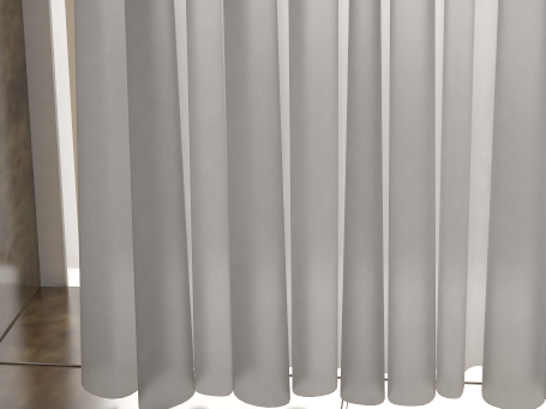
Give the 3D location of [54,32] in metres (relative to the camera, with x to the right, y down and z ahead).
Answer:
(-0.22, -0.17, 1.04)

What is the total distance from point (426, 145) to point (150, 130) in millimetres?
215

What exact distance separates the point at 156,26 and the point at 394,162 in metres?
0.21

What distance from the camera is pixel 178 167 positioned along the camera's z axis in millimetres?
850

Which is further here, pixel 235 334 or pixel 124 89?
pixel 235 334

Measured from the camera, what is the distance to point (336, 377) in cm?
93

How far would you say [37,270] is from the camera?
3.75 feet

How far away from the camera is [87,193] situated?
2.85 feet

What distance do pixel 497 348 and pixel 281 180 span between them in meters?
0.22

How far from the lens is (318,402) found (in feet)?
3.13

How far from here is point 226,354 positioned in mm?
915

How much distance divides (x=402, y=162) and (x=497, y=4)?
0.15m

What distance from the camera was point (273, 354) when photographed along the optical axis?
2.94ft

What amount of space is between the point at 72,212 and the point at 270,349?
34cm

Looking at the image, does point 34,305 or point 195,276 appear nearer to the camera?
point 195,276

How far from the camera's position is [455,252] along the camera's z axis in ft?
2.83

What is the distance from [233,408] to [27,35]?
0.40 metres

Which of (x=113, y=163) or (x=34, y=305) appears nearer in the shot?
(x=113, y=163)

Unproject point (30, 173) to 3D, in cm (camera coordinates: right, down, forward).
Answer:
(-24, -3, 109)

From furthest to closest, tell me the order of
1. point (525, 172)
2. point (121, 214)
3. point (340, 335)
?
point (340, 335)
point (121, 214)
point (525, 172)

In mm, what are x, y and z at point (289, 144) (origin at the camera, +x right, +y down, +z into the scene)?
(13, -48, 845)

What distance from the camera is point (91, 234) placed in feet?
2.89

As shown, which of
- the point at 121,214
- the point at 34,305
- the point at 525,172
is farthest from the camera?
the point at 34,305
